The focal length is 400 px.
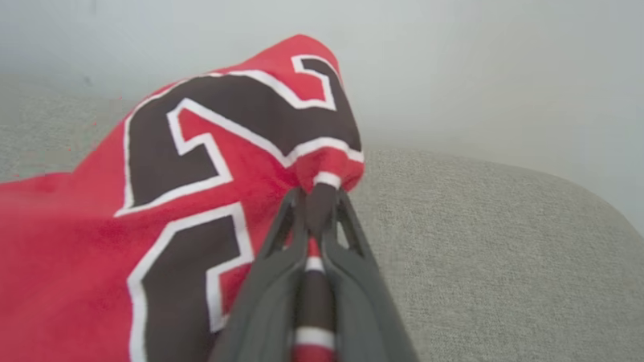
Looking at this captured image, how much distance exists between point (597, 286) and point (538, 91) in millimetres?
224

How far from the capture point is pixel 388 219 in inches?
9.66

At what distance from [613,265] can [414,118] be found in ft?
0.76

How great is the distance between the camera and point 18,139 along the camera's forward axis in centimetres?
22.7

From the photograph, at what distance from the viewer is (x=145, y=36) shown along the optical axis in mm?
380

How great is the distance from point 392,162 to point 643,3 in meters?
0.28

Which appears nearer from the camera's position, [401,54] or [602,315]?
[602,315]

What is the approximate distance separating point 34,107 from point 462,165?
0.31 metres

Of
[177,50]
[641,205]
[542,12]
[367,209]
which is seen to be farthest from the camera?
[641,205]

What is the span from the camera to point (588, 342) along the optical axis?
218 millimetres

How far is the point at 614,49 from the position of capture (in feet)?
1.19

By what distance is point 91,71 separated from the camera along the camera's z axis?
16.24 inches

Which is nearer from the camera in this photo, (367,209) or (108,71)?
(367,209)

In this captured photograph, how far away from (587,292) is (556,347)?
0.06m

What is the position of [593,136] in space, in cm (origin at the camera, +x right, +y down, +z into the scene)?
(30.9, -5.0, 43.9)

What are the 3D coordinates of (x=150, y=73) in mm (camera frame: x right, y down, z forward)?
(-181, -114, 411)

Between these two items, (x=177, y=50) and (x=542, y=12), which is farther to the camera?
(x=177, y=50)

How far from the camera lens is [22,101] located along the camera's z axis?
256 millimetres

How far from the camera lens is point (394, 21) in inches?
14.03

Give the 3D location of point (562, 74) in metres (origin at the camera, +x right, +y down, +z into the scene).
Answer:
(0.242, -0.107, 0.385)

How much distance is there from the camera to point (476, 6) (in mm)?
342

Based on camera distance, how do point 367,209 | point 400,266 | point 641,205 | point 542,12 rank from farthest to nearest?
point 641,205 > point 542,12 > point 367,209 > point 400,266

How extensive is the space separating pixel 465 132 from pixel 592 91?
0.434 feet
